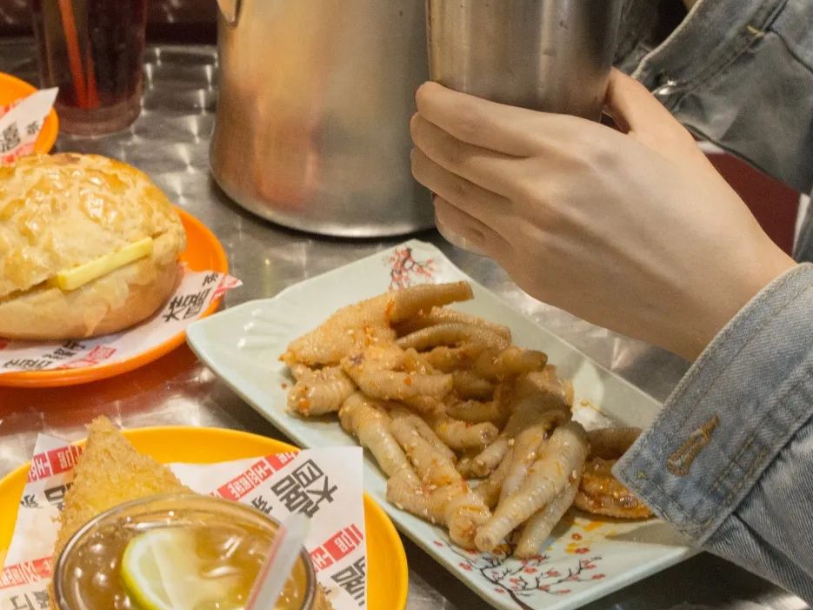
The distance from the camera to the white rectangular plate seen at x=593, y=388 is 84 centimetres.
